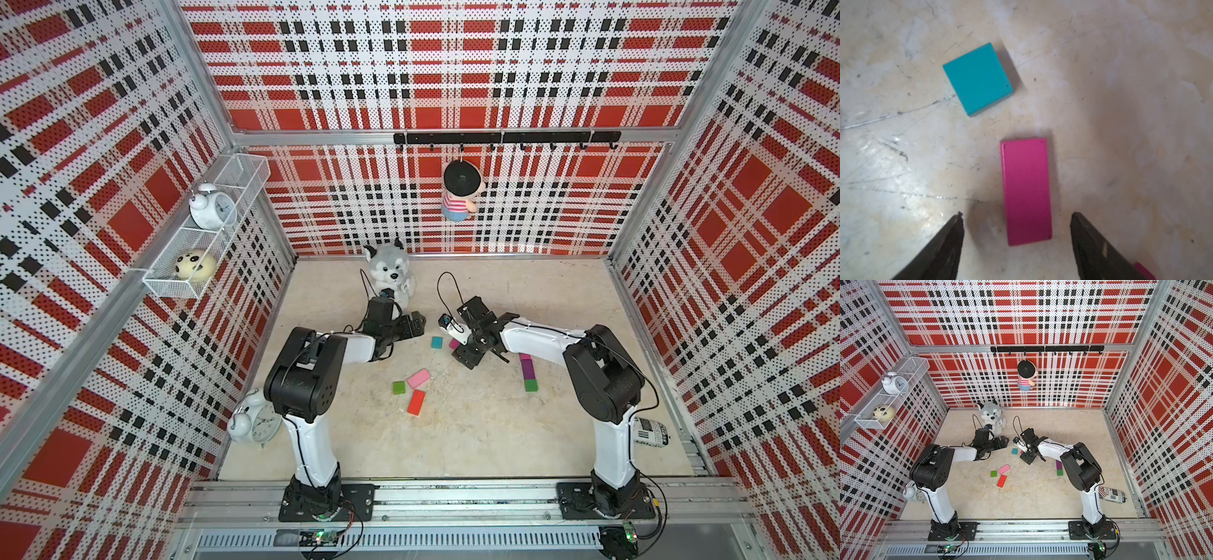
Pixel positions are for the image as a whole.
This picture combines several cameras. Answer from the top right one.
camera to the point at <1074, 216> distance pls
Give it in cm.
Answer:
around 9.6cm
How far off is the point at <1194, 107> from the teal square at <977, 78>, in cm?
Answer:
around 17.0cm
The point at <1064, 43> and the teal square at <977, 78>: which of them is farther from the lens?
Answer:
the point at <1064, 43>
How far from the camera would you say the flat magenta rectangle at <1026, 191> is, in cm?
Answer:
around 9.6cm
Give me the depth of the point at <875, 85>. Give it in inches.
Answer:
around 3.5in
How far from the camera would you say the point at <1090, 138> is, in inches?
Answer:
around 4.7in
